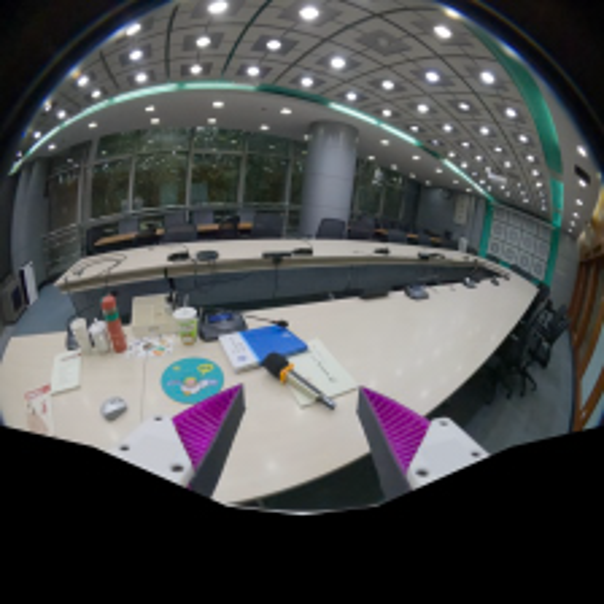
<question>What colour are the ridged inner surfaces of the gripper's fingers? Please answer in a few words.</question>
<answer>Bright purple or magenta.</answer>
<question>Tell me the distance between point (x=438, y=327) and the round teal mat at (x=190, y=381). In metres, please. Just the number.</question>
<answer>1.27</answer>
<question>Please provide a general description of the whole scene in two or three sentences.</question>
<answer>The photograph shows a large meeting room with long, pale tables, dark chairs, a thick round column and a ceiling filled with small lights. Various items rest on the nearest table, including a microphone, papers, a computer mouse, a round mat and several containers. Large windows line the far side of the room, and two gripper fingers extend into view from the bottom of the image.</answer>
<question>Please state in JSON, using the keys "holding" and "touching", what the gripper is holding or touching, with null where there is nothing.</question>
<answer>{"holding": null, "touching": null}</answer>
